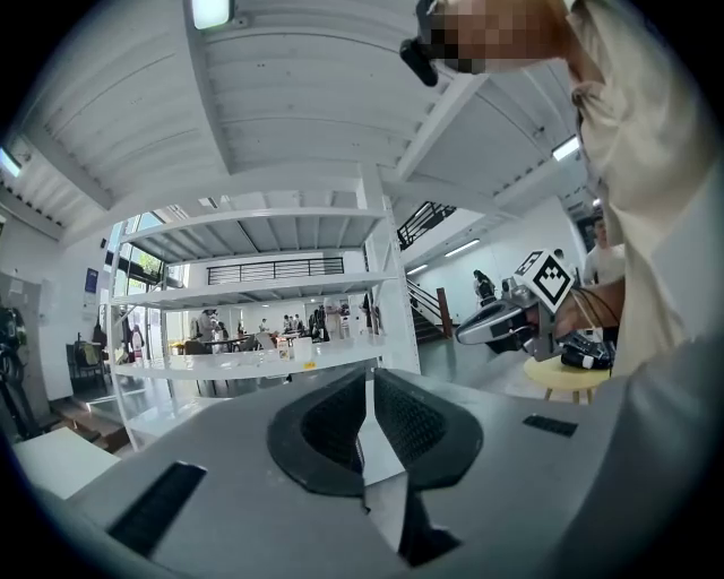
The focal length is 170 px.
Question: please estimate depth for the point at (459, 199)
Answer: The point at (459, 199) sits about 7.2 feet away.

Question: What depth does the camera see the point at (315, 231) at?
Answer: I'd say 3.9 feet.

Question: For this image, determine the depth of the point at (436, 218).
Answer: The camera is 13.8 feet from the point at (436, 218).

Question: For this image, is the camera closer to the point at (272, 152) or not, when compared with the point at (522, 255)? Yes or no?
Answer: Yes.

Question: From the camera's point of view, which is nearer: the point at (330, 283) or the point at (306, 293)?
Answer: The point at (330, 283) is nearer the lens.

